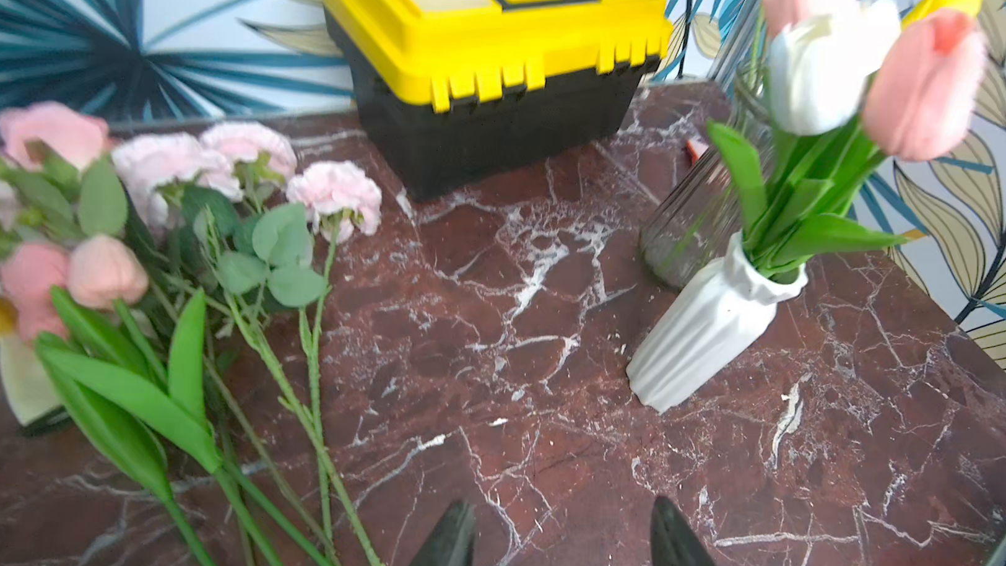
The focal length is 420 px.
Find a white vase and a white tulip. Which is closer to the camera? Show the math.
White vase: at (727, 303), depth ≈ 27.8 cm
White tulip: at (826, 53), depth ≈ 15.1 cm
Compare the depths: 15.1 < 27.8
Answer: white tulip
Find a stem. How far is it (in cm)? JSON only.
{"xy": [199, 551], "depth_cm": 24.9}
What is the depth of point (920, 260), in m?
0.659
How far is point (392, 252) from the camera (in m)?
0.418
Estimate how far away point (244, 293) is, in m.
0.314
